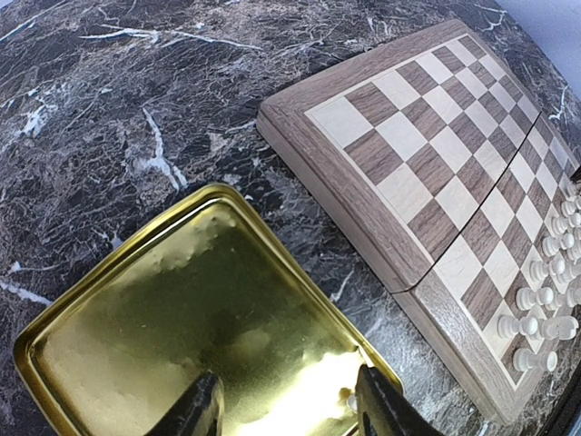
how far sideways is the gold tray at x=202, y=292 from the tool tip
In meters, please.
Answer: Roughly 0.047 m to the left for the gold tray at x=202, y=292.
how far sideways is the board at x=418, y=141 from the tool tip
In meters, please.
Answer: Roughly 0.090 m to the right for the board at x=418, y=141.
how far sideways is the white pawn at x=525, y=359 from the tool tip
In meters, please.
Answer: Roughly 0.161 m to the right for the white pawn at x=525, y=359.
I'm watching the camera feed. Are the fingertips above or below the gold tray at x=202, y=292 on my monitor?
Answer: The fingertips appear below the gold tray at x=202, y=292 in the image.
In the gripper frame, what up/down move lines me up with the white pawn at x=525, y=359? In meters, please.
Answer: In the tool frame, the vertical correction needed to align with the white pawn at x=525, y=359 is 0.061 m down.
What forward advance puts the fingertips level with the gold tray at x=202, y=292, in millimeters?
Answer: 72 mm in the pointing direction.
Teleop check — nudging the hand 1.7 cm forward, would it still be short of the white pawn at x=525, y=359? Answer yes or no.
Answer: Yes
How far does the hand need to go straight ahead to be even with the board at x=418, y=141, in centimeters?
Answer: Roughly 13.8 cm ahead of the tips.
